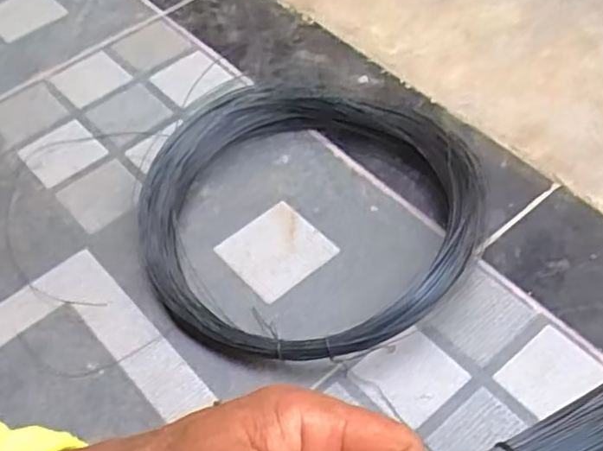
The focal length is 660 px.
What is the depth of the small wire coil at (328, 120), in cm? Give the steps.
Endpoints: (137, 223), (482, 223)
Physical span ≈ 31.0 cm
Span in pixels = 482 − 137 = 345 px
Depth = focal length × physical span / span in pixels = 660 × 31.0 / 345 = 59.3 cm
